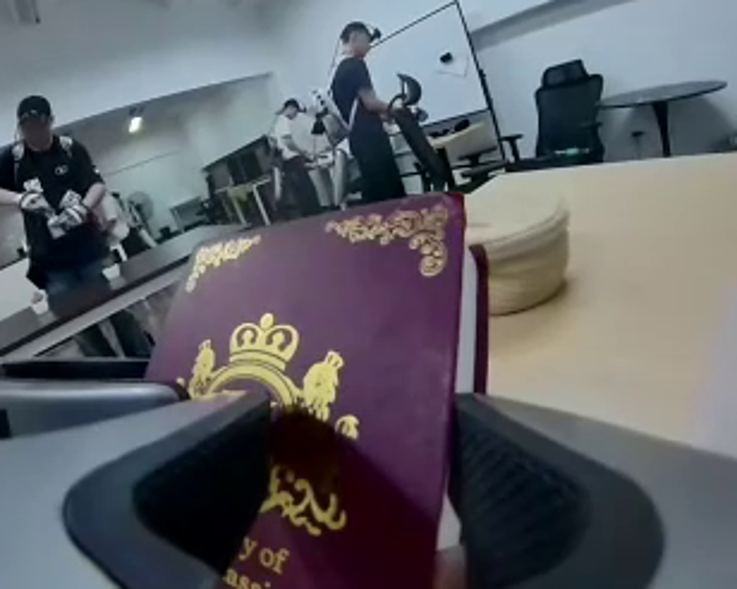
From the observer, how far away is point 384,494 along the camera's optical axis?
0.303 ft

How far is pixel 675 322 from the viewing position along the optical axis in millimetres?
249

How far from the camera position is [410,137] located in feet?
5.57

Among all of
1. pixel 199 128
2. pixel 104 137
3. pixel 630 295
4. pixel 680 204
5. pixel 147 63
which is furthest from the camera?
pixel 199 128

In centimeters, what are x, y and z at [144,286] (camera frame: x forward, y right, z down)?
(112.0, -76.2, -0.5)

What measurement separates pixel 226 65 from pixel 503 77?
3.30 metres

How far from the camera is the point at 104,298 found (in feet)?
3.44

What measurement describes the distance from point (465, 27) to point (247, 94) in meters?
3.92

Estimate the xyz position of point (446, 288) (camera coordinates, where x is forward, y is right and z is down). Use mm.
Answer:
(96, 21, -1)

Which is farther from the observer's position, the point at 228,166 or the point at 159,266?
the point at 228,166

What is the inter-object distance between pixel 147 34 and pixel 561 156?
437.0 cm

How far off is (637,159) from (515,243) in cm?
264.5

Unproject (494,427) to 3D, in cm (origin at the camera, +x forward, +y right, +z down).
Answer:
(8.2, 2.9, 3.2)

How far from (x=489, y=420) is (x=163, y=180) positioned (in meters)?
6.15

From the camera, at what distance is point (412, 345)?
0.09 meters

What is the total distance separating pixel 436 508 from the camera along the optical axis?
0.09m

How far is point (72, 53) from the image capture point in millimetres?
2562

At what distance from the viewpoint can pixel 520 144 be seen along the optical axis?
2.64m

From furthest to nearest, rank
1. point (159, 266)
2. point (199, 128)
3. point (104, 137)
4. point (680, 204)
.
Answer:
point (199, 128) > point (104, 137) > point (159, 266) > point (680, 204)

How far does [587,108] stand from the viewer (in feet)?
6.26

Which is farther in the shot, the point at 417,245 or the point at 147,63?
the point at 147,63

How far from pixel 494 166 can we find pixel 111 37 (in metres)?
4.20

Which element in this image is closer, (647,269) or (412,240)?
(412,240)
